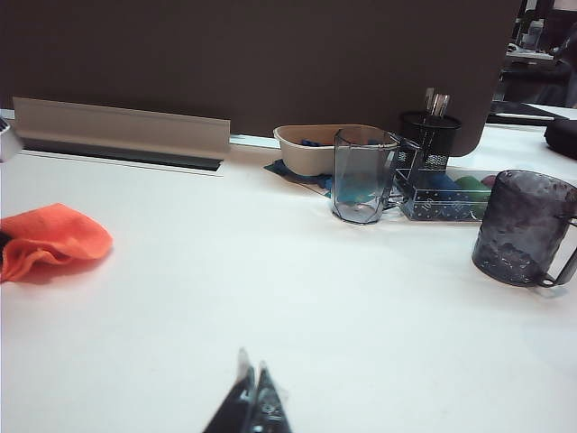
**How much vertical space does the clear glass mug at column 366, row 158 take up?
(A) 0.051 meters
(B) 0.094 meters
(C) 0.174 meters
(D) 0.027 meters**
B

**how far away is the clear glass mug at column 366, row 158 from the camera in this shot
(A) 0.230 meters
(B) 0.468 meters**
B

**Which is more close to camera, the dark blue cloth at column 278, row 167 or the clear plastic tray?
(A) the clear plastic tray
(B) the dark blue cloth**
A

